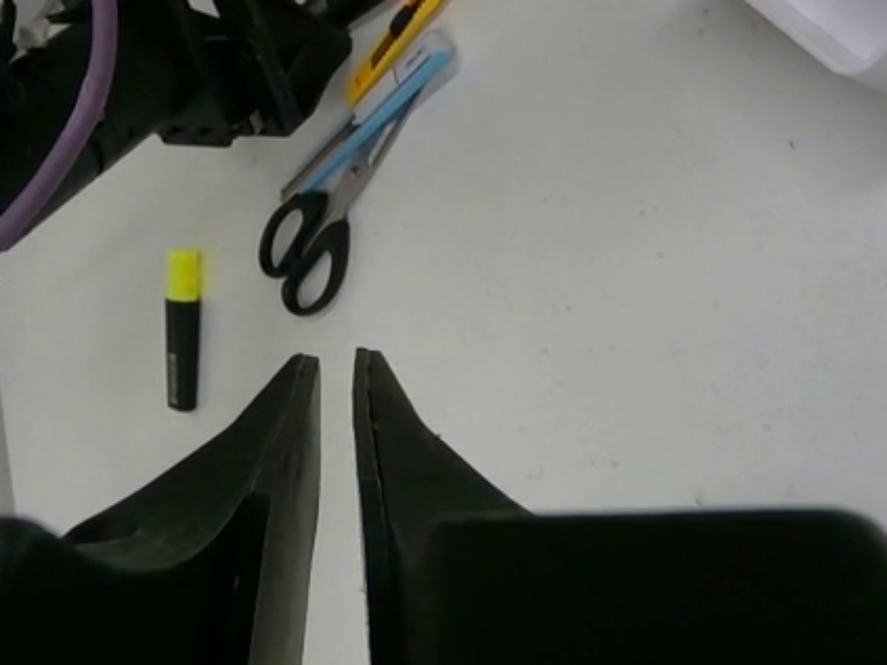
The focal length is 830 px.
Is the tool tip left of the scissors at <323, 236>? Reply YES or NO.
NO

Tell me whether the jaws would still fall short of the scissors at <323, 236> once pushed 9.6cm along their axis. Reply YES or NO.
YES

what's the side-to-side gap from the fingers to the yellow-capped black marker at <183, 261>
left: 11.0cm

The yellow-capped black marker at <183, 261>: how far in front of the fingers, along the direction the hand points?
26.0cm

